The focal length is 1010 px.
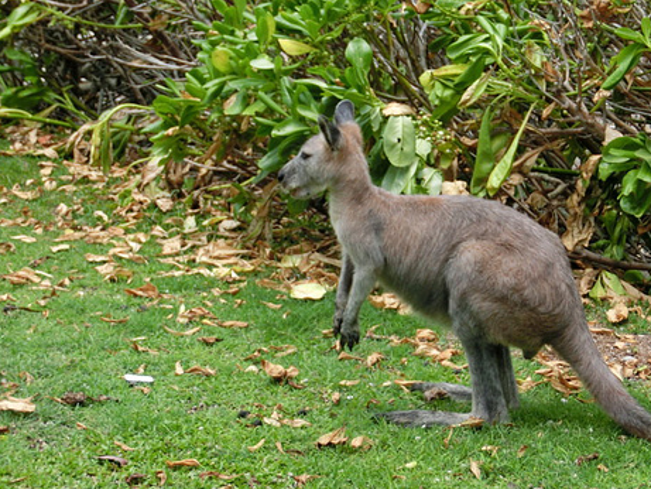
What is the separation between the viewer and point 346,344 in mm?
5161

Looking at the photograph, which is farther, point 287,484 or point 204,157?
point 204,157

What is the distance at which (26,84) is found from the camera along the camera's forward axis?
10.5m

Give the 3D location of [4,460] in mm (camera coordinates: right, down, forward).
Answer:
(-1325, 891, 4177)

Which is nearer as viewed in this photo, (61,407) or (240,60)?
(61,407)

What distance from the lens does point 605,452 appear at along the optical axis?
4.47 m

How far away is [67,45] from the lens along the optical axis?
33.9 ft

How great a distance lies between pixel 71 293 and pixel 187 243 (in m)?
1.35

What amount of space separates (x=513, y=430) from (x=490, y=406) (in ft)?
0.50

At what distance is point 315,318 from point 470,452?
6.81ft

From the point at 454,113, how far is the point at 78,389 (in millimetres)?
2889

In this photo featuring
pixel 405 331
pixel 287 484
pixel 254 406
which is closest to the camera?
pixel 287 484

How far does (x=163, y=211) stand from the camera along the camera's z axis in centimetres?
831

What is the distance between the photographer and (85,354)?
548 cm

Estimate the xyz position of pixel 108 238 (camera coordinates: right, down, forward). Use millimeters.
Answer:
(-1662, -48, 7744)

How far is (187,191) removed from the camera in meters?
8.57

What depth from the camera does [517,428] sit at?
4759 mm

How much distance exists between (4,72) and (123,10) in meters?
2.05

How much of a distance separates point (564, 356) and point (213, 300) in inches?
106

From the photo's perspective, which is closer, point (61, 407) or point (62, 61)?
point (61, 407)

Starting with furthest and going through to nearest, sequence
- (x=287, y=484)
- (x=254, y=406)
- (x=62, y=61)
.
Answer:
(x=62, y=61) → (x=254, y=406) → (x=287, y=484)

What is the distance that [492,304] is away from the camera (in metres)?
4.53

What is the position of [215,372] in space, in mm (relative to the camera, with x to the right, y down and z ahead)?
(-585, 679, 5357)
